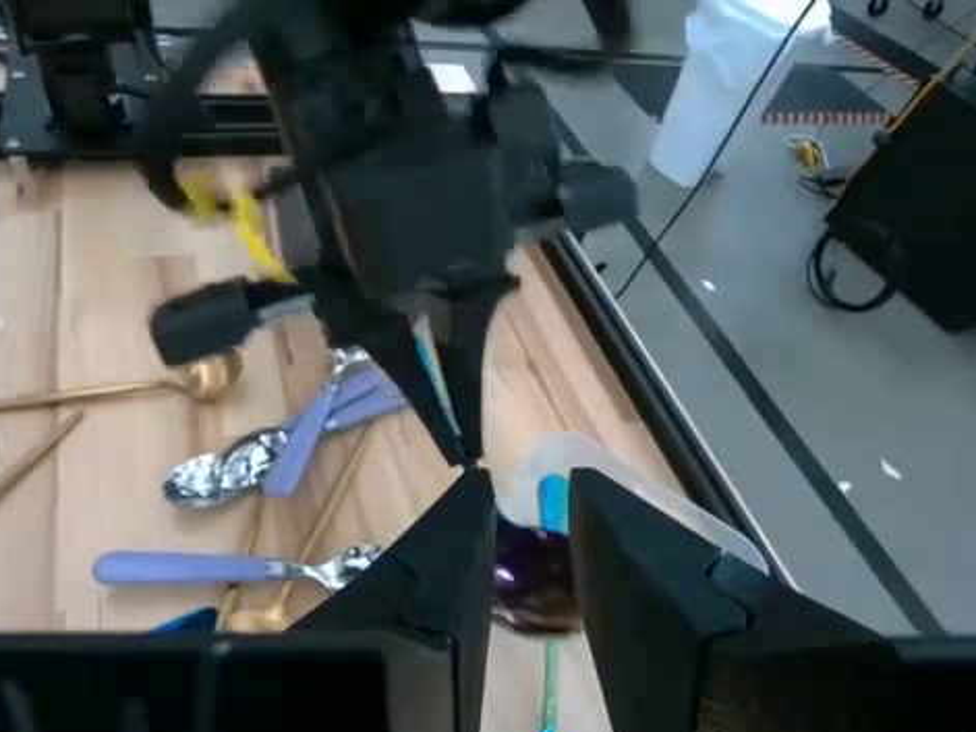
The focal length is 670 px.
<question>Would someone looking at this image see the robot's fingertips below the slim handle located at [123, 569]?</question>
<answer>No.</answer>
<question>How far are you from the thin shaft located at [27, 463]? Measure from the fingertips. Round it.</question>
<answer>39 cm.</answer>
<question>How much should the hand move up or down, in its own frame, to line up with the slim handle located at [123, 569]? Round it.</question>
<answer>Go 16 cm down.</answer>
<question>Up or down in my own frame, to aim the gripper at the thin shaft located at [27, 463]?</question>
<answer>It's down.</answer>
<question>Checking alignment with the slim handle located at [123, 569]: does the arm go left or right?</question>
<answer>Left, no doubt.</answer>
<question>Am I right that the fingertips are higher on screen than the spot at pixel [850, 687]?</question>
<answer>Yes.</answer>
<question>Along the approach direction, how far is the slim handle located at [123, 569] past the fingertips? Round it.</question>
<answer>I'd say 19 cm.</answer>
